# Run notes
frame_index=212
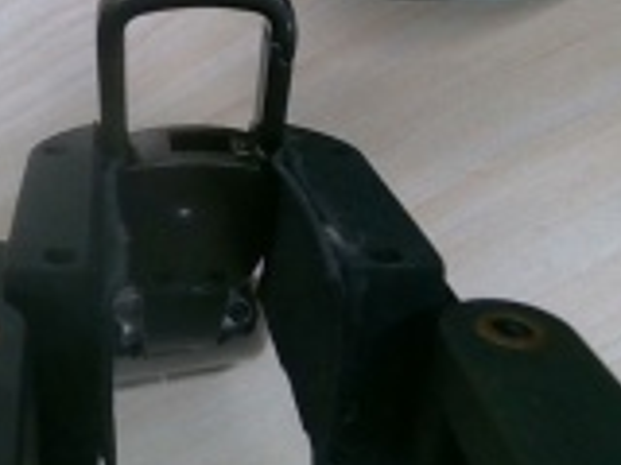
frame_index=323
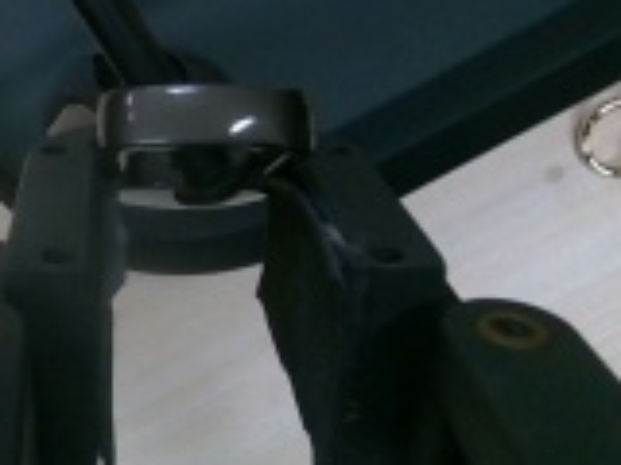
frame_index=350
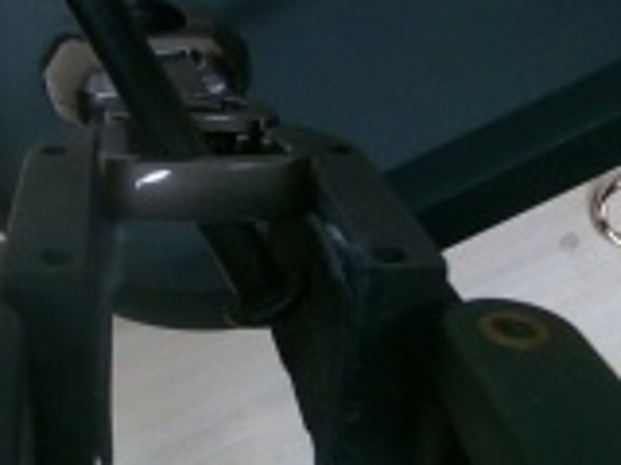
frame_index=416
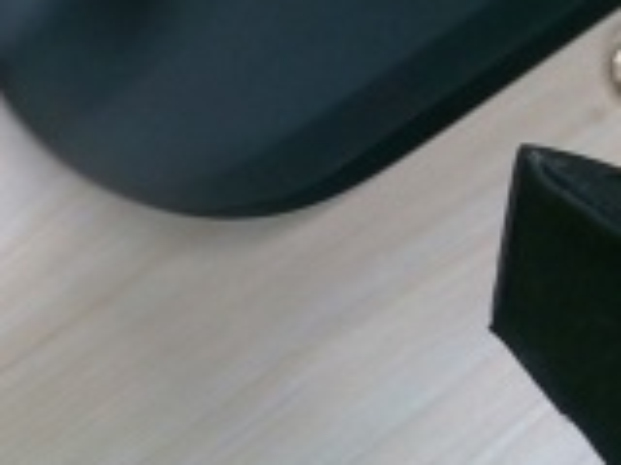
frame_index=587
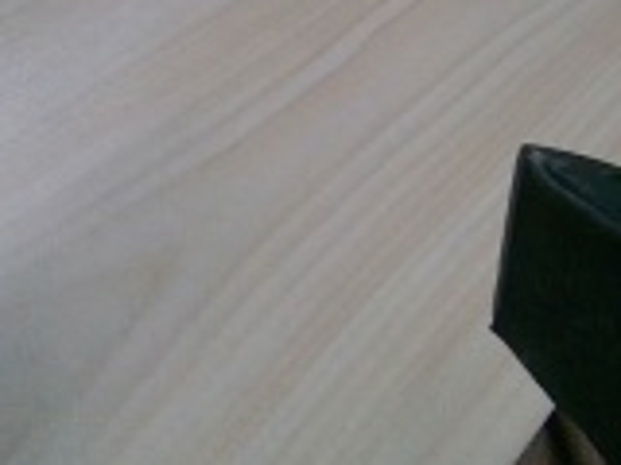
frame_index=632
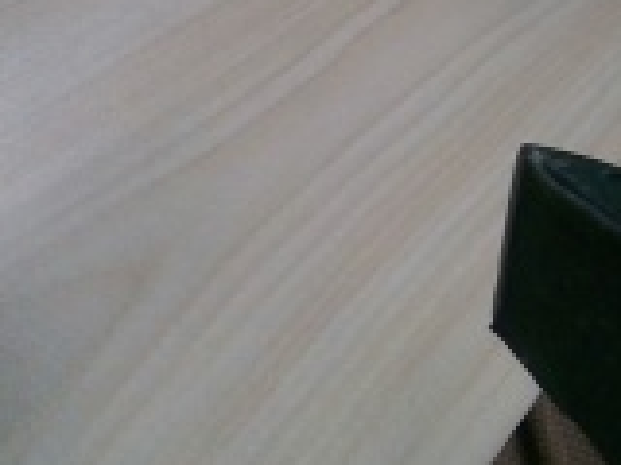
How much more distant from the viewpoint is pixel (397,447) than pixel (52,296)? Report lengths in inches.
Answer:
0.9 inches
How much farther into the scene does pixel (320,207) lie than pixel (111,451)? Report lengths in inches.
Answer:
1.7 inches
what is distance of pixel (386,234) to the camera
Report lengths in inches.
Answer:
7.5 inches
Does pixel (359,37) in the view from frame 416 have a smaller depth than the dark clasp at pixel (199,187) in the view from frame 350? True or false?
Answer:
false
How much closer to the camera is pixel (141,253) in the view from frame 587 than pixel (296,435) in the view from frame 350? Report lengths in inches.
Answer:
5.7 inches
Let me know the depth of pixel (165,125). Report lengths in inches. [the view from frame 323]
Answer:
3.6 inches
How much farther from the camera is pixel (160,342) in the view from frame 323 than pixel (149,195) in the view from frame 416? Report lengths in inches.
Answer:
1.6 inches
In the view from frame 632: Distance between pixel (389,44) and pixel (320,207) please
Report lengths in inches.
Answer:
2.1 inches
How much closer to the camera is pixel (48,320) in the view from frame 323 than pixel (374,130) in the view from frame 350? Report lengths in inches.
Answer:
8.0 inches
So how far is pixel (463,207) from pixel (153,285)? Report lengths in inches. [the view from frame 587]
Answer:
3.0 inches
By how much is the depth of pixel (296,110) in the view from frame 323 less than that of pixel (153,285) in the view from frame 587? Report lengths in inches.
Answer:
2.4 inches
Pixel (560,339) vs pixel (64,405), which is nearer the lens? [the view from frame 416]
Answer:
pixel (560,339)
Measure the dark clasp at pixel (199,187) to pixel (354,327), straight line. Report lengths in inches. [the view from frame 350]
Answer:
1.1 inches
